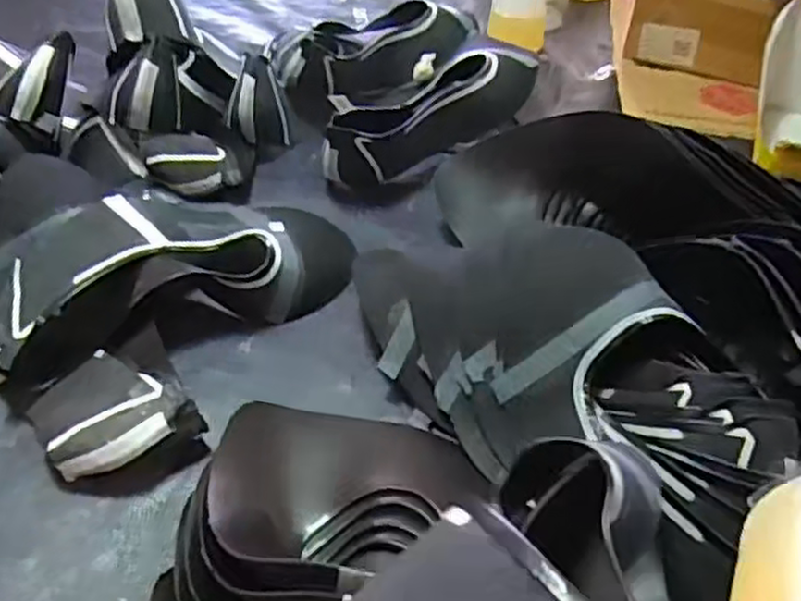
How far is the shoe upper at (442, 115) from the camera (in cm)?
64.2
